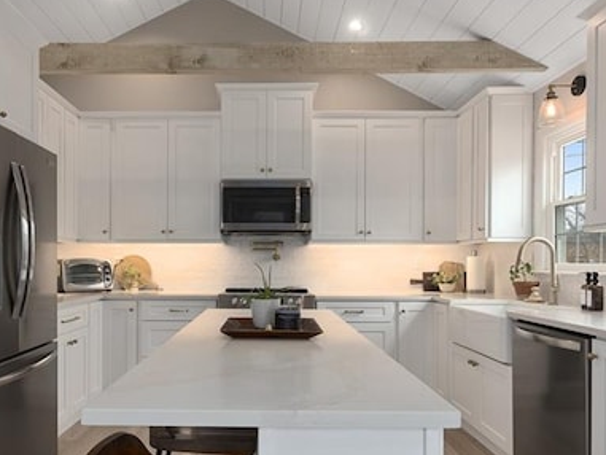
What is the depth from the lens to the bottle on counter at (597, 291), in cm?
297.9
